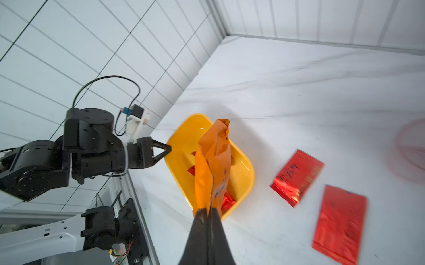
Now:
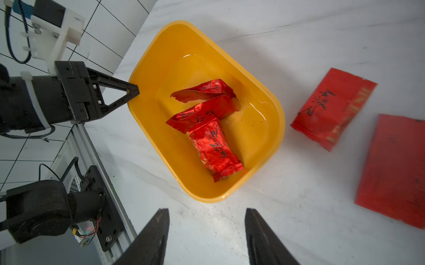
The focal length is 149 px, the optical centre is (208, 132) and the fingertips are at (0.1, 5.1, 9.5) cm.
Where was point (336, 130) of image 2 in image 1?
[297, 193]
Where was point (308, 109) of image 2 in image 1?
[280, 176]
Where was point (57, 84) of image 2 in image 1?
[136, 147]
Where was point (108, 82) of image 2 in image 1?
[156, 144]
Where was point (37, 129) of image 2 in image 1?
[121, 172]
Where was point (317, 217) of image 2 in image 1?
[288, 256]
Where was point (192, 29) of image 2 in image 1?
[206, 119]
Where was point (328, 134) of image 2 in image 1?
[293, 195]
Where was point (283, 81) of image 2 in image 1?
[267, 153]
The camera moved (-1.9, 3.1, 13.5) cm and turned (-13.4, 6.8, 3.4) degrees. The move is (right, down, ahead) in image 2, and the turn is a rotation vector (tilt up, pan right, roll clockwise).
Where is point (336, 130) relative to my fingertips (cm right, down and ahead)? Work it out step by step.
In image 1: (297, 193)
Lens distortion: small
Without the rotation = (297, 193) rotated by (13.4, -6.8, -3.4) degrees = (272, 149)
Disparity in x = 272 − 336 = -64 px
Pixels from centre = 272 − 208 = 64 px
Depth = (focal length × move right − pixels from centre × move ahead) / disparity = (149 × (-1.9) − 64 × 13.5) / (-64) = (-283.1 − 864) / (-64) = -1147.1 / (-64) = 17.9 cm
Right of the camera = (x − centre x) × depth / focal length = (336 − 208) × 17.9 / 149 = 15.4 cm
Down from the camera = (y − centre y) × depth / focal length = (130 − 132) × 17.9 / 149 = -0.2 cm
From the fingertips = (right, down, depth) − fingertips = (15.4, -0.2, 17.9) − (0.1, 5.1, 9.5) = (15.3, -5.3, 8.4) cm
Would closing now pinch that exact spot? no
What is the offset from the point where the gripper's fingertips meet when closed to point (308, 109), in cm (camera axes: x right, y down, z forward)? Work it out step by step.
In image 1: (280, 176)
Lens distortion: small
Without the rotation = (280, 176) rotated by (13.4, -6.8, -3.4) degrees = (258, 135)
Disparity in x = 258 − 308 = -50 px
Pixels from centre = 258 − 208 = 50 px
Depth = (focal length × move right − pixels from centre × move ahead) / disparity = (149 × (-1.9) − 50 × 13.5) / (-50) = (-283.1 − 675) / (-50) = -958.1 / (-50) = 19.2 cm
Right of the camera ≈ 13.0 cm
Down from the camera ≈ -2.8 cm
From the fingertips = (right, down, depth) − fingertips = (13.0, -2.8, 19.2) − (0.1, 5.1, 9.5) = (12.9, -7.9, 9.7) cm
Would closing now pinch that exact spot? no
